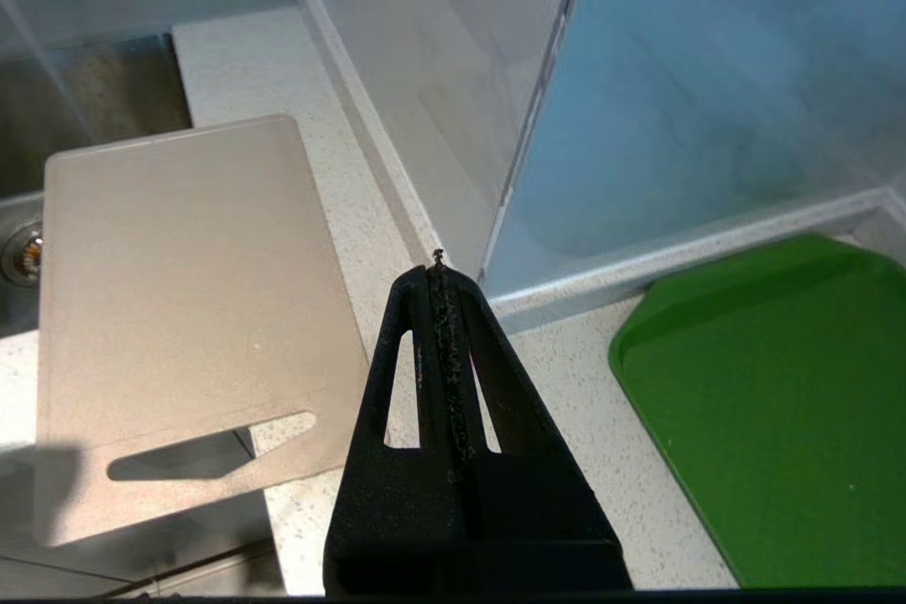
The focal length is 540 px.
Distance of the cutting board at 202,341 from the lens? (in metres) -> ~0.438 m.
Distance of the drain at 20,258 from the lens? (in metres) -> ~0.721 m.
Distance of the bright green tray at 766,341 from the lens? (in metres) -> ~0.450 m.
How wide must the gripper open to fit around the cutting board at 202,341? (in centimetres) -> ~25.2 cm.
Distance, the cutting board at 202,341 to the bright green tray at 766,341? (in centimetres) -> ~47.2 cm.
